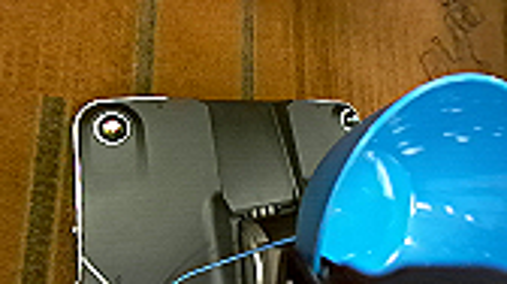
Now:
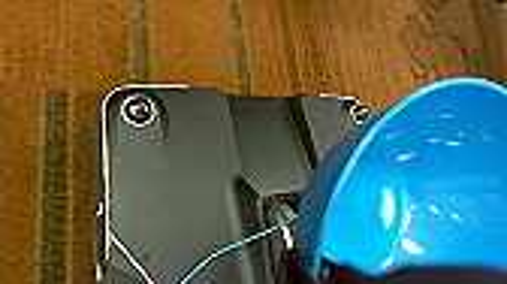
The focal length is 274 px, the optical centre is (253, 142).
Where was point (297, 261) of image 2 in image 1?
on the gripper
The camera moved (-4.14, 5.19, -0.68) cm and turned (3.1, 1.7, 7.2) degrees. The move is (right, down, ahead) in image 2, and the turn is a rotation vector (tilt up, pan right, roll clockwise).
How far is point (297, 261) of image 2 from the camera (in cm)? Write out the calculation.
Match in image 1: it moves with the camera, so can't triangulate
Depth ≈ 15.4 cm
